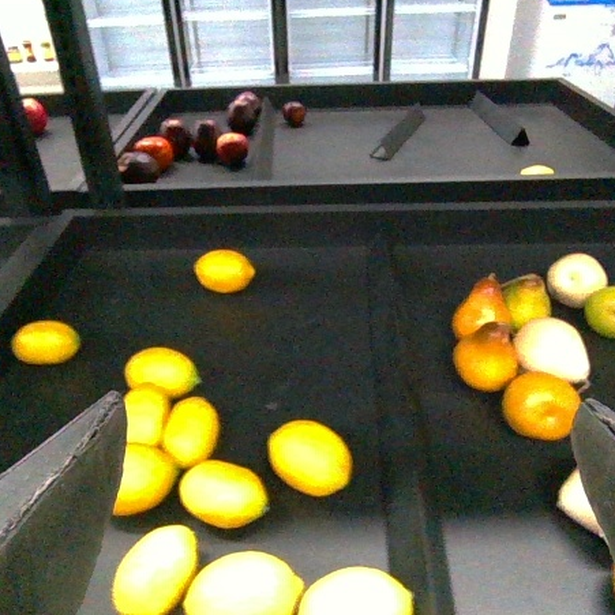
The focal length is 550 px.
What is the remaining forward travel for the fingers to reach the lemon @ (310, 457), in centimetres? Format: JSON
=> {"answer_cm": 28.9}
